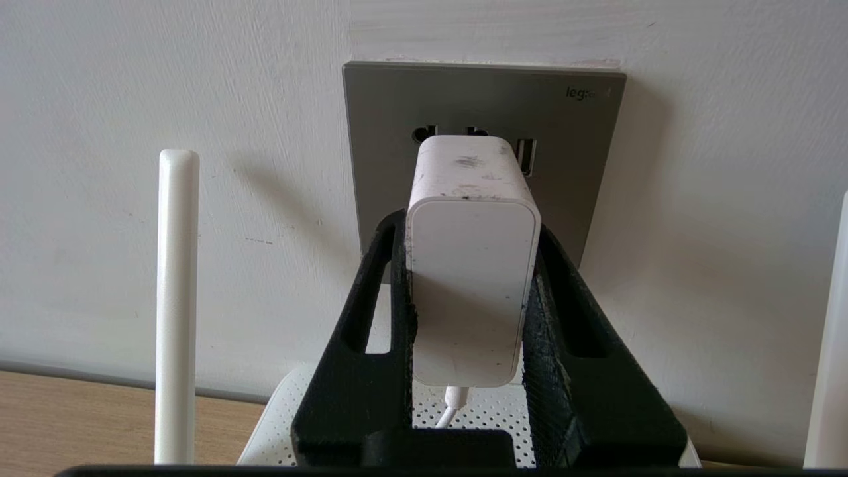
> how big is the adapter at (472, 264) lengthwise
7.1 centimeters
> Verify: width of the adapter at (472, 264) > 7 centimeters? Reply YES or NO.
NO
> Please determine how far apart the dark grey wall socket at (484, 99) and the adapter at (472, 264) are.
5.4 centimeters
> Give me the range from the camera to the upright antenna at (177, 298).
15.5 centimeters
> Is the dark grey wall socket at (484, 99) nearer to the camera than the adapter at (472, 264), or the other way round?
the adapter
